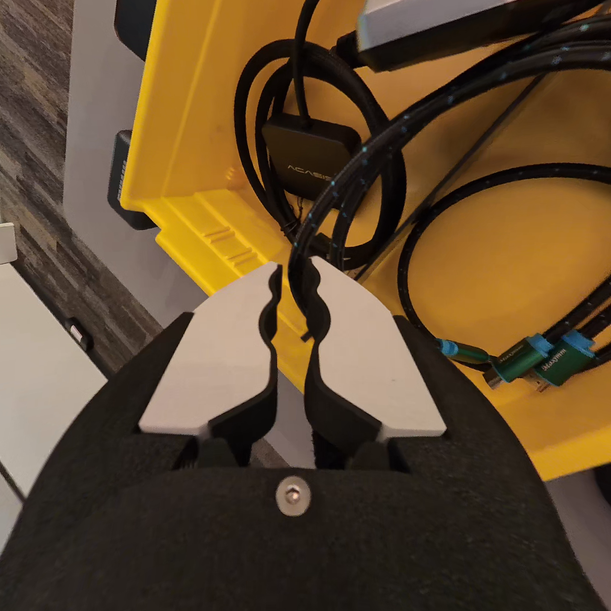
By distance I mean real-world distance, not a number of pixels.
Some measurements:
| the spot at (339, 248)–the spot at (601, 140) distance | 140 mm |
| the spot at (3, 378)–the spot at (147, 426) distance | 2900 mm |
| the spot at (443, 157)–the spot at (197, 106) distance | 148 mm |
